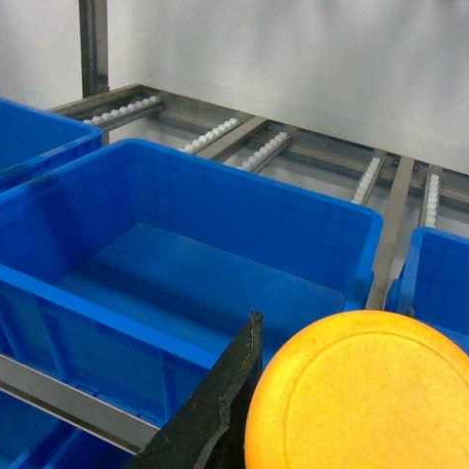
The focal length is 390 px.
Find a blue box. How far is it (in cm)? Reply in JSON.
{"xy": [123, 264], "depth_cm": 61.5}
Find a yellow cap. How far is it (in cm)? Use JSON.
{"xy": [366, 390], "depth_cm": 6.3}
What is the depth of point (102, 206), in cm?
60.6
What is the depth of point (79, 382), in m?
0.441
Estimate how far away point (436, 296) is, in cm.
57.4
